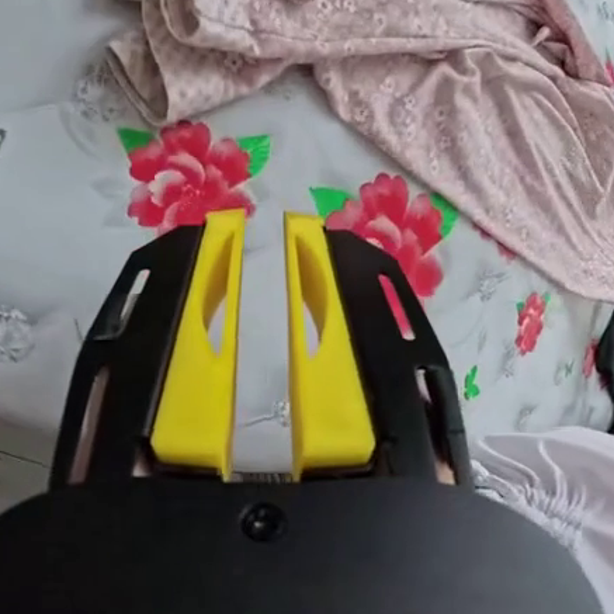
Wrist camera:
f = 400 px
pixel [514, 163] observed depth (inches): 15.2
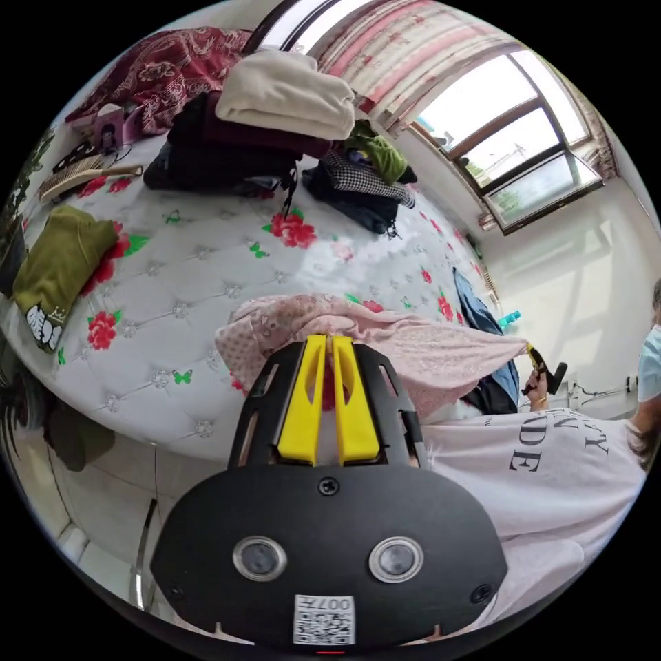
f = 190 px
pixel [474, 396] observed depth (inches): 31.1
